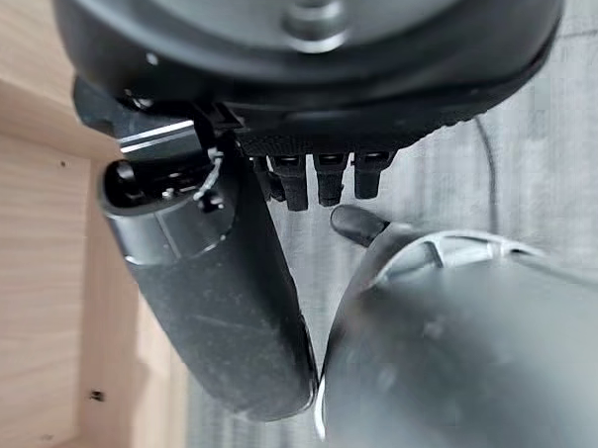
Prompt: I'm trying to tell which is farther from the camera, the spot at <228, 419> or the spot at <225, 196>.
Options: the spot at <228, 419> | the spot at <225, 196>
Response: the spot at <228, 419>

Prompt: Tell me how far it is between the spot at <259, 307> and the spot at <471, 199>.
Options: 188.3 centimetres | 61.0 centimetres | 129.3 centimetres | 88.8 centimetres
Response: 61.0 centimetres

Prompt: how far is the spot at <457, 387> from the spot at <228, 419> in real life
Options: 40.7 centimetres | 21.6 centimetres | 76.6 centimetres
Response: 76.6 centimetres

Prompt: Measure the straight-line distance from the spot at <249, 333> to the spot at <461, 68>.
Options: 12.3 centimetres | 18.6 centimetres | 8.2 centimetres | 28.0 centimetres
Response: 8.2 centimetres

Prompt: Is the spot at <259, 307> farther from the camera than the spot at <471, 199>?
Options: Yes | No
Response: No

